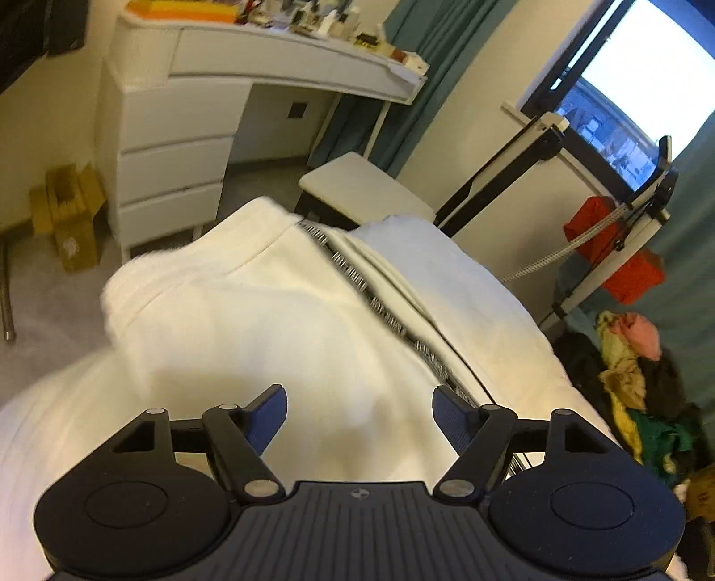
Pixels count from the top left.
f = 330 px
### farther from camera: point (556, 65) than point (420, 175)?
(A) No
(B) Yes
A

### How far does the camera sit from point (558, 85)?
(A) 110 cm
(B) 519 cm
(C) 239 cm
A

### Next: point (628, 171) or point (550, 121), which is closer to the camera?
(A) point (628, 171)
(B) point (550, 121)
B

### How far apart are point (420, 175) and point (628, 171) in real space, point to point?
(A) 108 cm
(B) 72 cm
A

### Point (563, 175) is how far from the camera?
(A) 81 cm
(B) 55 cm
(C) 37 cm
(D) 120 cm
D

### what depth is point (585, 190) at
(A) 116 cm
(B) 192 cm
A

